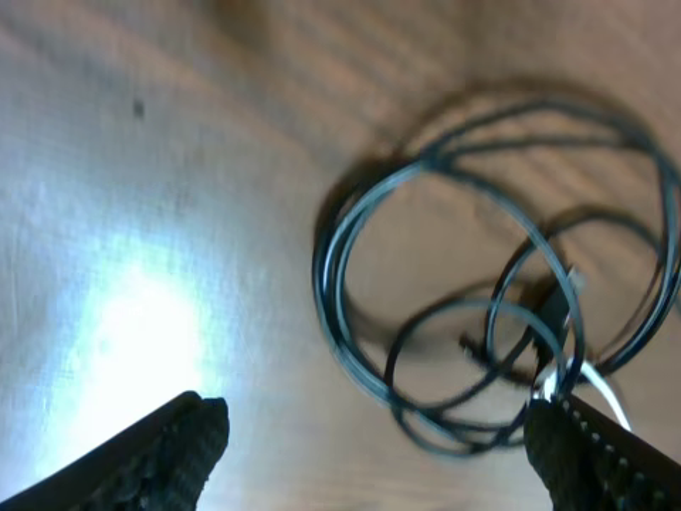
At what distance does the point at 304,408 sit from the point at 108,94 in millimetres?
159

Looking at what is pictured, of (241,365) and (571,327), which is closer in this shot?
(241,365)

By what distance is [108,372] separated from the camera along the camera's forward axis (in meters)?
0.193

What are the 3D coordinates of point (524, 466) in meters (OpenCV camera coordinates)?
(0.128, 0.147, 0.310)

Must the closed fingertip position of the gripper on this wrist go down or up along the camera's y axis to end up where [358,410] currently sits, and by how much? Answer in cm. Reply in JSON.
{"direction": "down", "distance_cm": 4.8}

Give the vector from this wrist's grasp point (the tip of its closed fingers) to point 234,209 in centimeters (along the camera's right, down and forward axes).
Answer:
(-4.6, -5.1, 8.3)

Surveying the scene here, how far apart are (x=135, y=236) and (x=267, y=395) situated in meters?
0.096

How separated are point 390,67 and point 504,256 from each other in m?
0.108

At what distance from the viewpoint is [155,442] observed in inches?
3.03

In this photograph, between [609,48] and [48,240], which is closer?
[48,240]

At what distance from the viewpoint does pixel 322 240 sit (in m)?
0.190

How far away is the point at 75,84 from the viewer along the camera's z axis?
5.81 inches

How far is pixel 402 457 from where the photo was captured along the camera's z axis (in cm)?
26.8

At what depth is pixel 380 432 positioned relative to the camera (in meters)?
0.254

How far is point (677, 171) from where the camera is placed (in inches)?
9.10

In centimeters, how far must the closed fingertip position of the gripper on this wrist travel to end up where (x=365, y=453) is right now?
18.0

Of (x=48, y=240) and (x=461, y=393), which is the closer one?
(x=48, y=240)

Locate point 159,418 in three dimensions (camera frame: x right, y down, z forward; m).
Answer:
(-0.031, 0.028, 0.081)

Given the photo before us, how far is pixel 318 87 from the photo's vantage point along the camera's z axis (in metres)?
0.166

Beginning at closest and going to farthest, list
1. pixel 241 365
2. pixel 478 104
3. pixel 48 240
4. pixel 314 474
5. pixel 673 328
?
pixel 48 240 → pixel 478 104 → pixel 241 365 → pixel 314 474 → pixel 673 328

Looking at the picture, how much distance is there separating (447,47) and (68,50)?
0.126 m

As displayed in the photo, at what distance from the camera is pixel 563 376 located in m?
0.256

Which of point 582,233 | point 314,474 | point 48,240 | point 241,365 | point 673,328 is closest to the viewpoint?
point 48,240

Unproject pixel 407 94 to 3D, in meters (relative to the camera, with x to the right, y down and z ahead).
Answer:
(0.026, -0.062, 0.176)

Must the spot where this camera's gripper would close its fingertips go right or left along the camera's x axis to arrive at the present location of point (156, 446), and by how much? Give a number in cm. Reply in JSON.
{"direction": "left", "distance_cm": 3.7}

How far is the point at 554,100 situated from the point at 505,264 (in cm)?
8.0

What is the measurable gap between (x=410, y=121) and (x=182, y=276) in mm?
108
